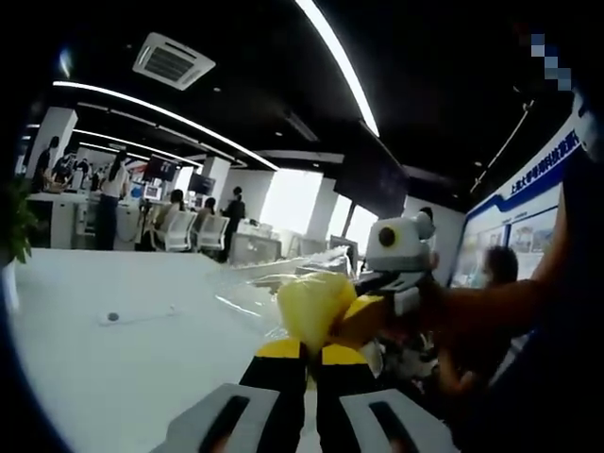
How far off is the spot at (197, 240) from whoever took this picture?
About 2.50 m from the camera.

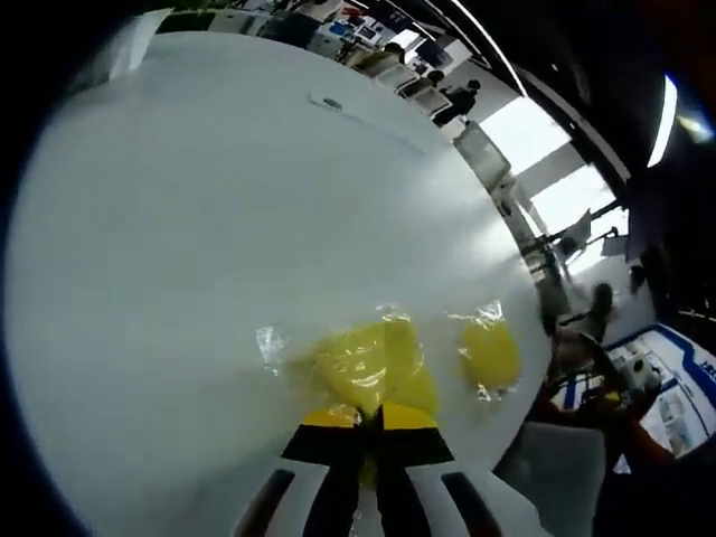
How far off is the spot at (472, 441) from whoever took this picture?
About 0.20 m from the camera.

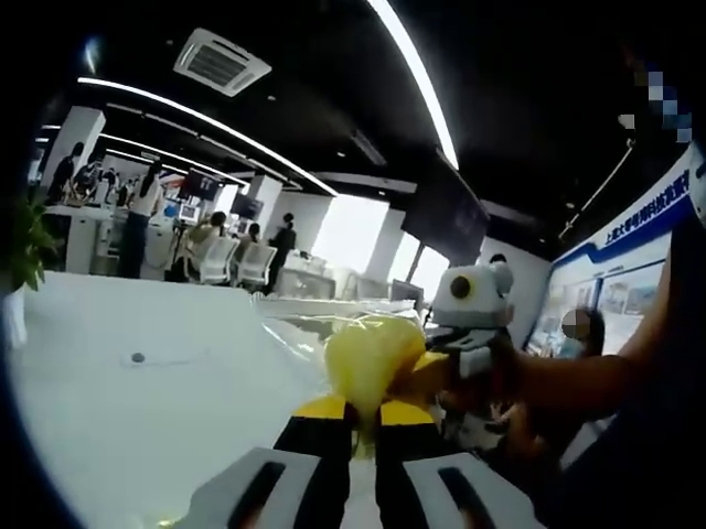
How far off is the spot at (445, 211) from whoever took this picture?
About 0.82 m from the camera.

